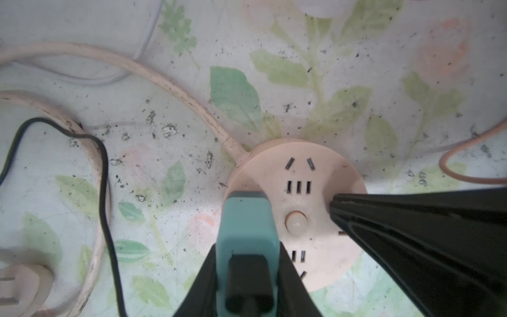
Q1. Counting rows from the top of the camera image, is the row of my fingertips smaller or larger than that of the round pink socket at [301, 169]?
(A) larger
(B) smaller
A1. (A)

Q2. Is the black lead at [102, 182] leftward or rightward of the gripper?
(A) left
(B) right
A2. (A)

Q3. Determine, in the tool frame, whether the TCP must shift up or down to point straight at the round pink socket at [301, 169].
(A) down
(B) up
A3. (B)

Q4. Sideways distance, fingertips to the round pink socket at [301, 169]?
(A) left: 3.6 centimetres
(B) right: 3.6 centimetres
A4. (B)

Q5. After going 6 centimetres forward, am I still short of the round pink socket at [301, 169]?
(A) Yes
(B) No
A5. (B)

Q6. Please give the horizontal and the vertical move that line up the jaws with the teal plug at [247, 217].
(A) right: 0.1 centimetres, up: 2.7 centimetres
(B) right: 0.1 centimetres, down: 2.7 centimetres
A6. (A)

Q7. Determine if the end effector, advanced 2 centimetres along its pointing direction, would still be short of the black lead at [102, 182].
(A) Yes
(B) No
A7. (A)

